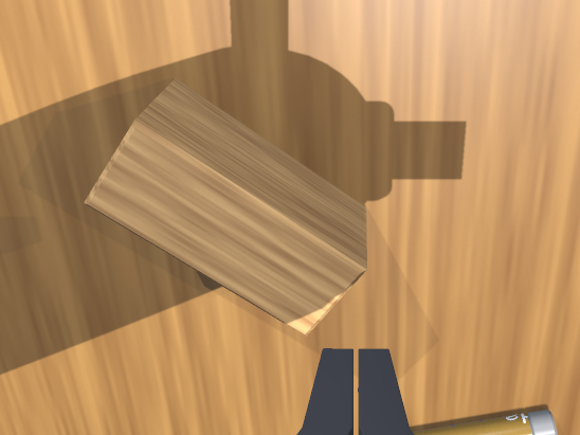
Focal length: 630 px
The up/down move of the end effector in its own frame that lines it up with pixel <263, 79> is 0.7 in up.
Only counting the approach direction, the block is forward of the fingertip plane by 3.0 in.
With respect to the fingers, the block is located on the left.
Only counting the approach direction, pixel <263, 79> is forward of the fingertip plane by 4.6 in.
For alignment with pixel <263, 79>, the direction of travel is left.
